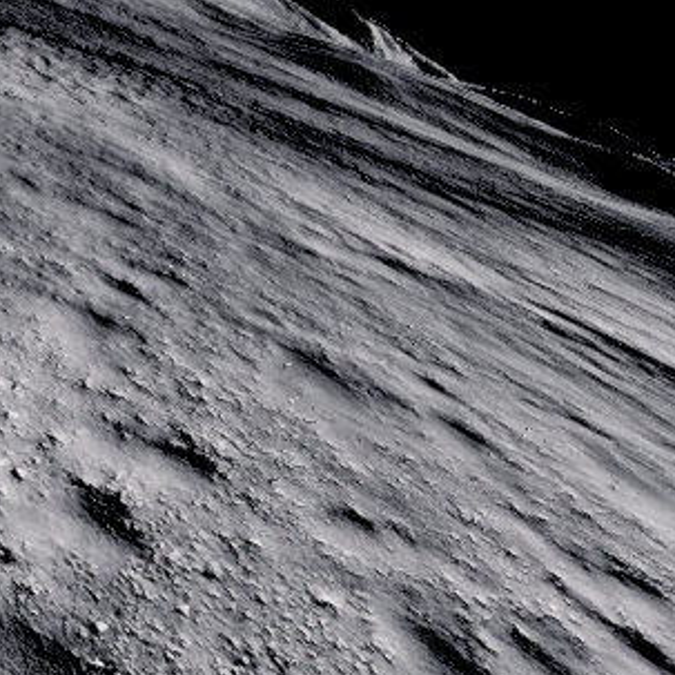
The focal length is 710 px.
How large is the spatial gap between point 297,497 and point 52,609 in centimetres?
230

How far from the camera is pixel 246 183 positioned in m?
18.8

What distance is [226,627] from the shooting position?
159 inches

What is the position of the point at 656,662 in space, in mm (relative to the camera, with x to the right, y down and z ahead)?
(2222, 2290, 5835)

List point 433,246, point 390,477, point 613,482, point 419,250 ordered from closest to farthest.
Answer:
point 390,477
point 613,482
point 419,250
point 433,246

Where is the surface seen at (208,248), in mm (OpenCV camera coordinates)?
(-2091, -1446, 11142)

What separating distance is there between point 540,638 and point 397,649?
1317mm

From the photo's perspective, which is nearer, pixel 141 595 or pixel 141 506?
pixel 141 595

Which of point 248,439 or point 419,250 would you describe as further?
point 419,250

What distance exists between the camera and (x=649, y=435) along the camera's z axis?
39.6 ft

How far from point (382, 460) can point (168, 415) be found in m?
2.10

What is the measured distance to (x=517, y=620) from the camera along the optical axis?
17.9 feet

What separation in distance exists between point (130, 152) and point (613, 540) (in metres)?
13.3

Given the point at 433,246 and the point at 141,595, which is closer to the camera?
the point at 141,595

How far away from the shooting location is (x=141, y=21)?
6176 cm

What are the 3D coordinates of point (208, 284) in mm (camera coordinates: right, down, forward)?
(-1766, -741, 9442)

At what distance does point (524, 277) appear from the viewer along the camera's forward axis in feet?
72.8

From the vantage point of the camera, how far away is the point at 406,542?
5.71m

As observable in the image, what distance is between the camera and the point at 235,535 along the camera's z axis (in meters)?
4.79

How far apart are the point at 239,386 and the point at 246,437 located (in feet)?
3.15

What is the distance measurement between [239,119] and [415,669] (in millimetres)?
30381

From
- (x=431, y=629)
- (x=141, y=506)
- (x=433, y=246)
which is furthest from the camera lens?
(x=433, y=246)

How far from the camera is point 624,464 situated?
1004 centimetres
